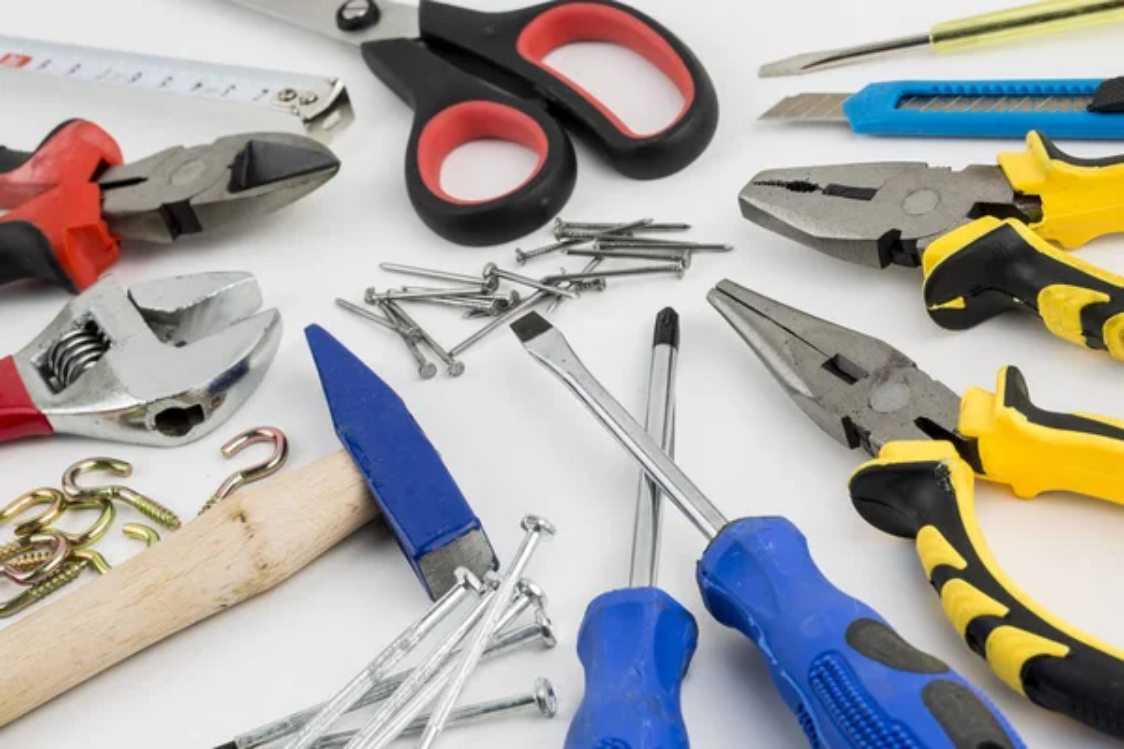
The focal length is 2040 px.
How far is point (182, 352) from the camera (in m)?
0.59
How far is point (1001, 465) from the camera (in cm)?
51.2
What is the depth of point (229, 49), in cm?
73.2
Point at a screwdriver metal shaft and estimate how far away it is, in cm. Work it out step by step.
Position in the image: (665, 439)
Endpoints: (643, 585), (669, 308)
Apparent size = √((669 - 643)² + (585 - 308)²) = 278 px
Real size ≈ 7.6 cm
Depth = focal length · real size / apparent size = 2040 · 7.6 / 278 = 55.8 cm
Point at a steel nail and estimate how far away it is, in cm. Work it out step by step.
Position in the image: (622, 272)
Endpoints: (547, 279), (686, 266)
Apparent size = √((686 - 547)² + (279 - 266)²) = 140 px
Real size ≈ 4.2 cm
Depth = focal length · real size / apparent size = 2040 · 4.2 / 140 = 61.2 cm
